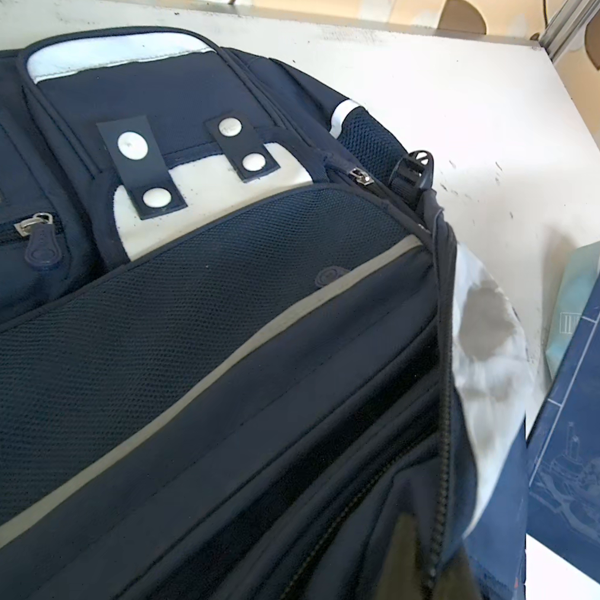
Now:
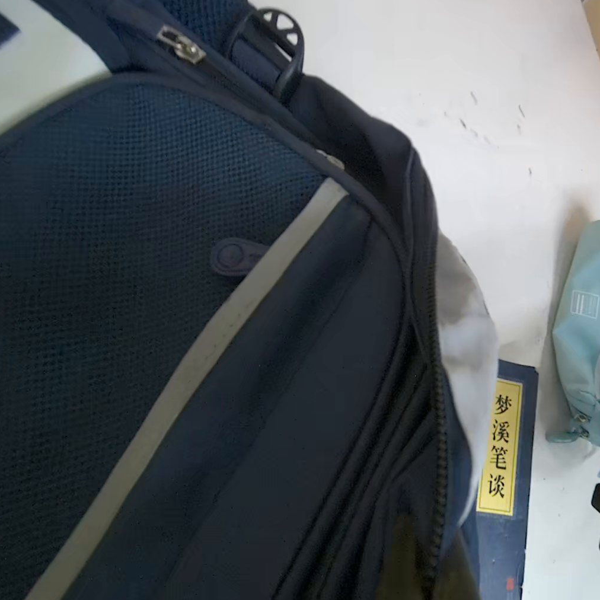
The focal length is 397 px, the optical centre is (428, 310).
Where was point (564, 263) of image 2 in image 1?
[553, 290]
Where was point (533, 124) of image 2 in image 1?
[511, 174]
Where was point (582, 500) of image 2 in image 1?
hidden
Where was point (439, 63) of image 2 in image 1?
[418, 143]
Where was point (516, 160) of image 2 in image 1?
[497, 208]
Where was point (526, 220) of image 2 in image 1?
[510, 257]
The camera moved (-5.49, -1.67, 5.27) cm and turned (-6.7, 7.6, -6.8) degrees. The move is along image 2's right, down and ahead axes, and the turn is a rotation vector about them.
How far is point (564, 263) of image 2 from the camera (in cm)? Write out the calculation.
Match in image 1: (553, 290)
Lens distortion: small
Without the rotation = (553, 290) rotated by (6.7, -7.6, 6.8) degrees = (502, 256)
Parallax in x = 502 - 564 = -62 px
Pixels from centre = 502 - 428 = 74 px
Depth = (focal length * move right - pixels from centre * move ahead) / parallax = (397 * (-5.49) - 74 * 5.27) / (-62) = (-2179.53 - 389.98) / (-62) = -2569.51 / (-62) = 41.4 cm
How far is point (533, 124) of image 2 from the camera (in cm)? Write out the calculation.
Match in image 1: (511, 174)
Lens distortion: small, but non-square pixels can throw off triangulation
Estimated depth ≈ 43.8 cm
